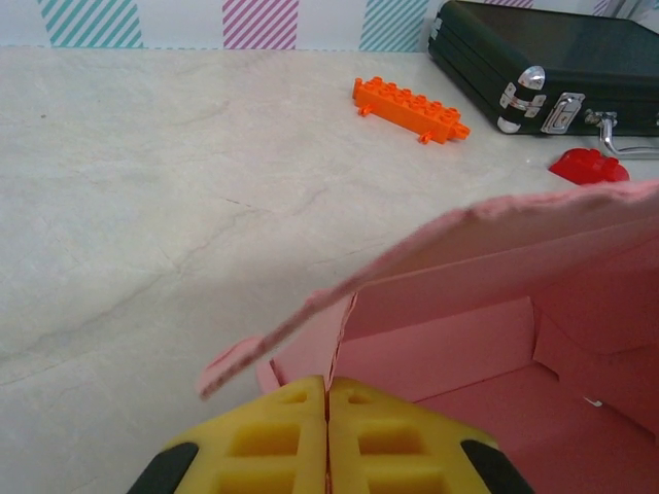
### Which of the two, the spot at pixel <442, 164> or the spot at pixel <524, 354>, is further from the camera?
spot at pixel <442, 164>

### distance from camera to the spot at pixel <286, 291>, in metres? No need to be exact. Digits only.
0.23

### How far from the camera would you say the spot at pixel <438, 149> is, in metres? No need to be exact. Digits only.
0.36

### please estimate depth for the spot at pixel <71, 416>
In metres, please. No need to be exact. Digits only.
0.17

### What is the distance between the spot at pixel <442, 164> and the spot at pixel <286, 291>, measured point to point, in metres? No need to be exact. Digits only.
0.20

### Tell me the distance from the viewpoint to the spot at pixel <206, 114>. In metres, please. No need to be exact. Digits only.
0.35

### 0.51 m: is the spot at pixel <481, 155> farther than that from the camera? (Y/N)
N

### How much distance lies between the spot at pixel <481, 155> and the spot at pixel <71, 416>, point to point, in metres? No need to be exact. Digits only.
0.36

